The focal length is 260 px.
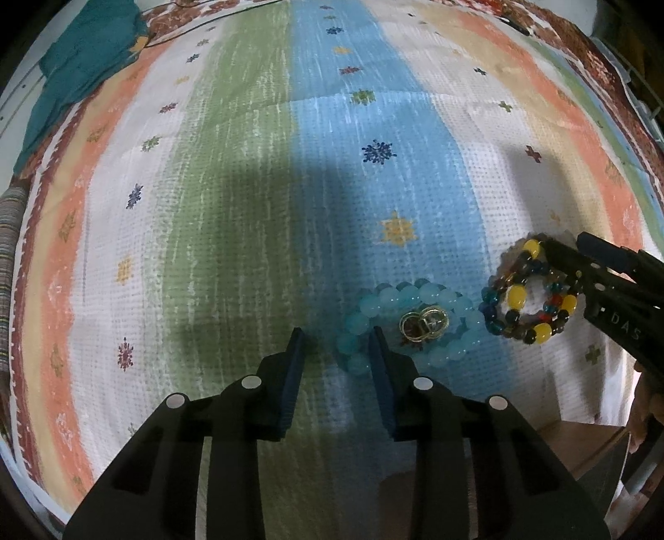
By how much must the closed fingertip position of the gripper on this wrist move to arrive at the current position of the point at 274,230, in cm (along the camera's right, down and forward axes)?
(-3.6, -6.0, 1.2)

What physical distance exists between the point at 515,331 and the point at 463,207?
0.278 ft

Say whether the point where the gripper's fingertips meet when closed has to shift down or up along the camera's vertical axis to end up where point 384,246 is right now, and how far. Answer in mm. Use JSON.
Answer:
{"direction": "up", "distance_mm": 50}

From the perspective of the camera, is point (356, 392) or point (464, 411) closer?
point (464, 411)

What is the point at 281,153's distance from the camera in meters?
0.16

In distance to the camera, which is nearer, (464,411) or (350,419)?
(464,411)

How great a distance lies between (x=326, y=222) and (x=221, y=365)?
3.91 inches

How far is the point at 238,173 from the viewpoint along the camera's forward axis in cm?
15.3

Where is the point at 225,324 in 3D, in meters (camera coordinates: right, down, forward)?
(-0.060, 0.027, 0.126)

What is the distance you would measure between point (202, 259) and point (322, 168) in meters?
0.09

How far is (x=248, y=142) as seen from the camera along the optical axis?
0.16m

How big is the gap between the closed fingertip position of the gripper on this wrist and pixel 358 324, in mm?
15

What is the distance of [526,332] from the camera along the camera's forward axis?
0.12 m

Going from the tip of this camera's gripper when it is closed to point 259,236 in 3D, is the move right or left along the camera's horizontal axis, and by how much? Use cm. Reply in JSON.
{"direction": "left", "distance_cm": 4.4}

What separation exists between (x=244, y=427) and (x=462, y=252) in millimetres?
142

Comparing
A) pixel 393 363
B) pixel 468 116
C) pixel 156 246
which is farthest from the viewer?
pixel 468 116

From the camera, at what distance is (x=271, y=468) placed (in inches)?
4.12

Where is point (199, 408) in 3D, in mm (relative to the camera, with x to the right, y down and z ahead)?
(-43, 42, 64)

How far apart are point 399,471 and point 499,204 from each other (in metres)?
0.18

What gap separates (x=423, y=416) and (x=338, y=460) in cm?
7.5

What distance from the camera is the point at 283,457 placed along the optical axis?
0.352 ft

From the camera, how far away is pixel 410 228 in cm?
14.4

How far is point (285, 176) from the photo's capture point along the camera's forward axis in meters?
0.15

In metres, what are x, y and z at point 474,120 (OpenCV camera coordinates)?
(0.116, -0.130, 0.164)

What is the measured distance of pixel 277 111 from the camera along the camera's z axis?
169mm

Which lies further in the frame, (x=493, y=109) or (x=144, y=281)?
(x=493, y=109)

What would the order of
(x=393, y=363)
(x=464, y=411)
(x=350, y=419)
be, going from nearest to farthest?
1. (x=464, y=411)
2. (x=393, y=363)
3. (x=350, y=419)
